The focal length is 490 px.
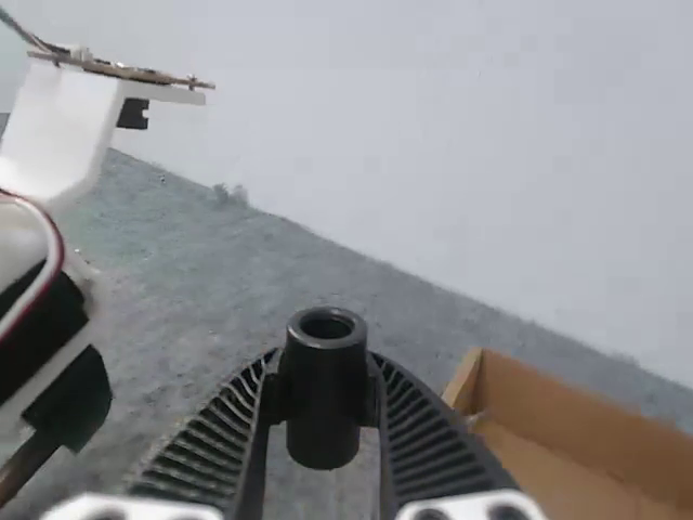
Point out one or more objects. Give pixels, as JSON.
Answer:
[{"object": "black sleeve", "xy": [326, 391]}]

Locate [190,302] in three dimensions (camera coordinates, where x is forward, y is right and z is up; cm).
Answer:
(36.7, -11.3, -3.5)

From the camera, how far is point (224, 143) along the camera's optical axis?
0.512m

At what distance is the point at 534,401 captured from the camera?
0.290m

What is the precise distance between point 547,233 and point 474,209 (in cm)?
6.2

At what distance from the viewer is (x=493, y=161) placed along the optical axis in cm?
40.6

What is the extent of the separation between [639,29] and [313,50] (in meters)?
0.250

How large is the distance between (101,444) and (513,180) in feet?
1.127

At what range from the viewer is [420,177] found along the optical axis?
1.436 ft

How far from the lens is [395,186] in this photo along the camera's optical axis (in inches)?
17.77

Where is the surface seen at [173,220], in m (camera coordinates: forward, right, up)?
(0.481, -0.164, 0.035)

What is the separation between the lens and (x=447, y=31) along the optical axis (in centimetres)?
38.4

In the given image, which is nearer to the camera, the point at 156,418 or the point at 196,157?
the point at 156,418

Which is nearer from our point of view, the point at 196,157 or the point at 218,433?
the point at 218,433

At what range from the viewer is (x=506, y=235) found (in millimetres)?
423

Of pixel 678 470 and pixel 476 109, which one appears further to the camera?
pixel 476 109

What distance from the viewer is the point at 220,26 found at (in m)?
0.462

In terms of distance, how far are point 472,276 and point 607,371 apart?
132 mm
